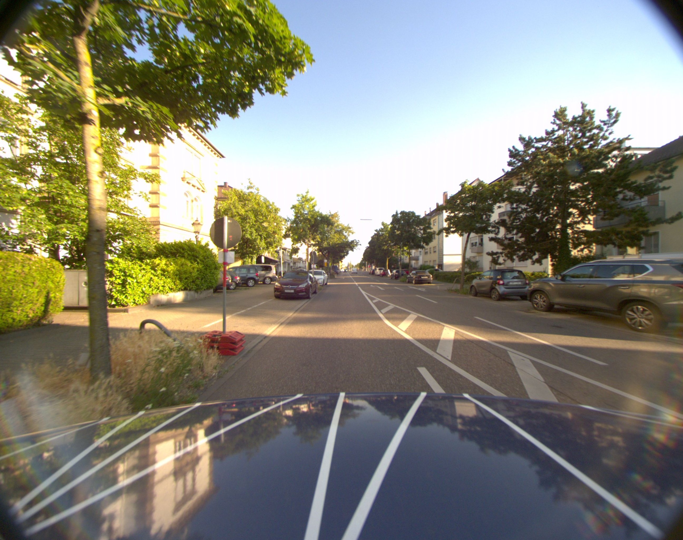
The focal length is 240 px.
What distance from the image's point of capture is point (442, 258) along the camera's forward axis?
44.9 meters

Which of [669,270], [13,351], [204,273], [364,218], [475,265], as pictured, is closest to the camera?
[13,351]

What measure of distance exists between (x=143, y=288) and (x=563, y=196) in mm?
20005

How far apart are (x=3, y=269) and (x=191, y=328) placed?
3.47 meters

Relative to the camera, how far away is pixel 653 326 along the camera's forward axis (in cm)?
559

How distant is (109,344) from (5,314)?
1785mm

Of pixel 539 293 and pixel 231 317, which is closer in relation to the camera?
pixel 231 317

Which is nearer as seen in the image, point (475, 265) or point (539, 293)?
point (539, 293)

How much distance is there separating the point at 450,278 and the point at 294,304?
800 inches

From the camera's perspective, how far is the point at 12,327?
4.86 meters

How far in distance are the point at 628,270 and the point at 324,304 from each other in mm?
9686

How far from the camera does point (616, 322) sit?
7405 millimetres

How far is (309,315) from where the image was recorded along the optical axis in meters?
8.70

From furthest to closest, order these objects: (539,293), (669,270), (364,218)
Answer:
(364,218) → (539,293) → (669,270)

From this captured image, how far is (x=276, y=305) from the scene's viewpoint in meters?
10.7

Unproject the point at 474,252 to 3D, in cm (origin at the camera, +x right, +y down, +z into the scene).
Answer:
(1907, -289, 3461)

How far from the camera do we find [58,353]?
4542mm

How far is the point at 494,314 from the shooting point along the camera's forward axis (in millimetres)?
8638

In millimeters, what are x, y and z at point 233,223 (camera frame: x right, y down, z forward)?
(-10771, -4840, 23637)

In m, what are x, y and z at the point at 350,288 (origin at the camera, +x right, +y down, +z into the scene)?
(0.65, 1.24, 19.27)

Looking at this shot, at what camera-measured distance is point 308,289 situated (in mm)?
11841

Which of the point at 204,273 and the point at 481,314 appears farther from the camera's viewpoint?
the point at 204,273

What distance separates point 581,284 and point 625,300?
1.23 metres
